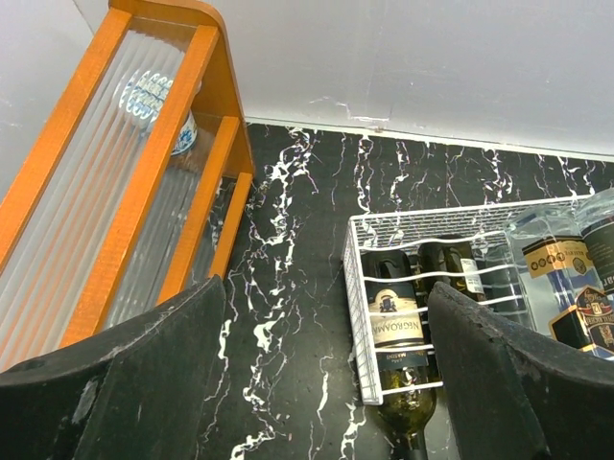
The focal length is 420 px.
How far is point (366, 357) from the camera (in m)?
0.465
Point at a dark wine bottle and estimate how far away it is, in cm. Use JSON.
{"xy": [407, 407], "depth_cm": 47.0}
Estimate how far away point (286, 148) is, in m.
0.684
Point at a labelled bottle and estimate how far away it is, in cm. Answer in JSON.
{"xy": [562, 287], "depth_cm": 42.7}
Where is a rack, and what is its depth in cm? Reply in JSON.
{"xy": [392, 230], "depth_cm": 51.3}
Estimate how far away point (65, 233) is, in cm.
32.4
